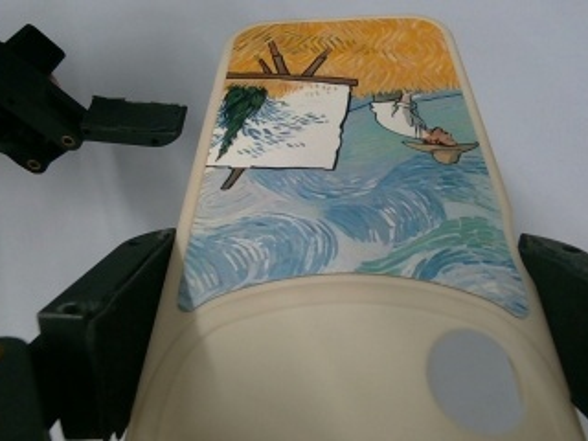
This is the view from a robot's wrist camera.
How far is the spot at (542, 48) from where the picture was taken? Roughly 23.4 cm
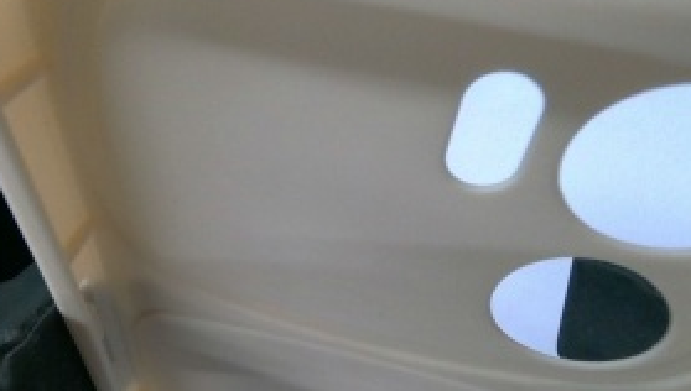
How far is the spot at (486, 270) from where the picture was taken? Roughly 7.2 cm
